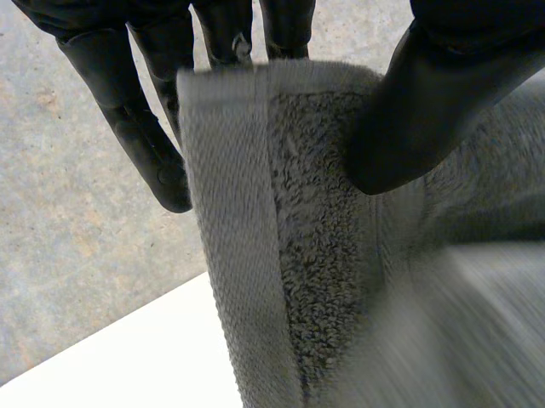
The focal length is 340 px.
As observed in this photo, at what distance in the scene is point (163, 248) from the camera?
2.156 feet

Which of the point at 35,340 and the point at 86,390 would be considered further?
the point at 35,340

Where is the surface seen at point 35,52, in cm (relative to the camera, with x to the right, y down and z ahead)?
(-40.0, -26.1, 55.7)

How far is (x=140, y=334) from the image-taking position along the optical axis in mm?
556

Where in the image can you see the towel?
[298,237]

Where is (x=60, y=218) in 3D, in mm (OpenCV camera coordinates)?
(-377, 21, 587)

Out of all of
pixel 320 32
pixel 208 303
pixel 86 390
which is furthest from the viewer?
pixel 320 32

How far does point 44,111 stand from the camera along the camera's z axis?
568mm

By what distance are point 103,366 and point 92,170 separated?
1.089 feet

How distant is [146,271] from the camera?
648 millimetres

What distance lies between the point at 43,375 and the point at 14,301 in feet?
0.443

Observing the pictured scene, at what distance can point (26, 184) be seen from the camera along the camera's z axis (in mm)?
565

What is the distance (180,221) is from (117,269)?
147mm

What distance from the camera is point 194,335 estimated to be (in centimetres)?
48.6

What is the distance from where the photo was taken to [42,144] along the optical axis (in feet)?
1.868

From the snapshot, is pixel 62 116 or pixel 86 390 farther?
pixel 62 116

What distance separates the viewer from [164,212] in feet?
2.145

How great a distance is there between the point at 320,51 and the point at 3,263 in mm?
752
